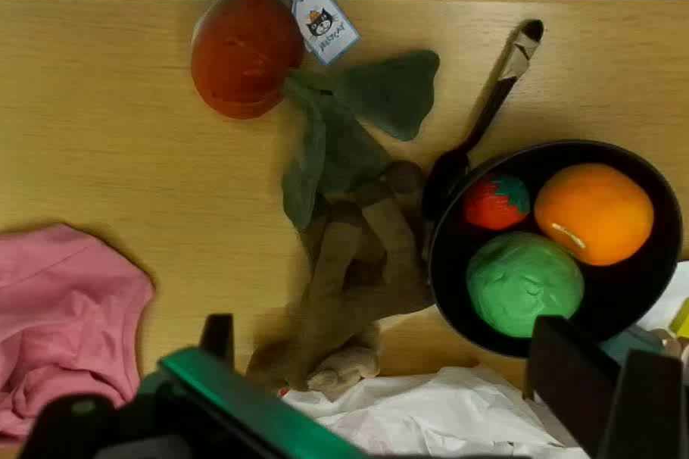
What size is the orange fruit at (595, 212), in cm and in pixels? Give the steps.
True size ≈ 7.3 cm
Endpoints: (551, 178), (640, 246)
Apparent size = √((640 − 551)² + (246 − 178)²) = 112 px
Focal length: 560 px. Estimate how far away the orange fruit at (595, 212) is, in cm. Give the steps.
Depth = focal length × true size / apparent size = 560 × 7.3 / 112 = 36.5 cm
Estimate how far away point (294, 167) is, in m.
0.416
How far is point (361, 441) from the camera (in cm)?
53.6
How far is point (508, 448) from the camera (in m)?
0.511
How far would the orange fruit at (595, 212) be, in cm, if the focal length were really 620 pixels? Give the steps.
Depth = focal length × true size / apparent size = 620 × 7.3 / 112 = 40.4 cm
